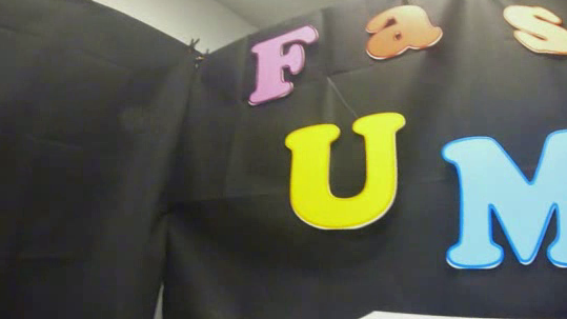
Estimate the camera's range to point (396, 274).
[a] 13.1 in
[b] 46.2 in
[c] 24.6 in
Answer:
c
In terms of depth, which comes first from the camera: point (337, 61) or point (176, 14)?
[a] point (337, 61)
[b] point (176, 14)
Answer:
a
Taking depth into account, what's the distance between point (210, 15) and point (396, 274)?
[a] 89.8 in
[b] 54.3 in
Answer:
a
What is the distance between the camera and point (210, 15)?
[a] 48.1 in
[b] 26.4 in
[c] 87.7 in
[d] 159.9 in
Answer:
c
the depth at point (18, 46)?
[a] 31.0 in
[b] 9.6 in
[c] 17.3 in
[d] 5.4 in
Answer:
a
